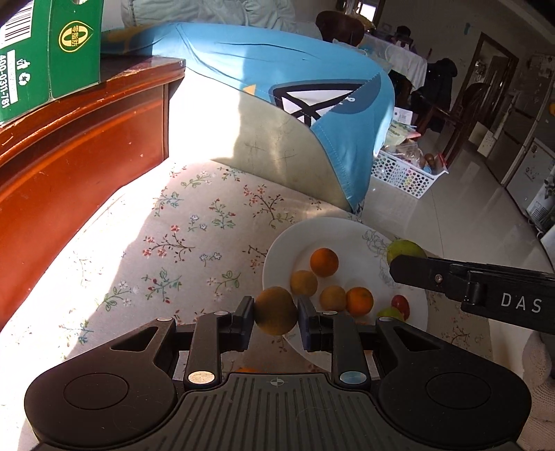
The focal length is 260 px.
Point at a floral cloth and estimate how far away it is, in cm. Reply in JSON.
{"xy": [180, 243], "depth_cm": 28.2}
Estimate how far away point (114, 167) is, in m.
0.284
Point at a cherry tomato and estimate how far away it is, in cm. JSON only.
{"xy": [399, 301], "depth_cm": 26.4}
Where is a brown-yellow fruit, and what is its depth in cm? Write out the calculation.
Position in the image: (274, 306)
Edge pixels: (275, 286), (275, 335)
Size in the image = 335 − 286 = 49 px
Actual size ≈ 2.8 cm
Depth = focal length × actual size ÷ size in the image = 260 × 2.8 ÷ 49 = 14.9 cm
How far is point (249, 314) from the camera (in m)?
0.124
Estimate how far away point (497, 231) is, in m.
1.294
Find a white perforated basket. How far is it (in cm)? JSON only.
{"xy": [394, 171], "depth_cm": 113.0}
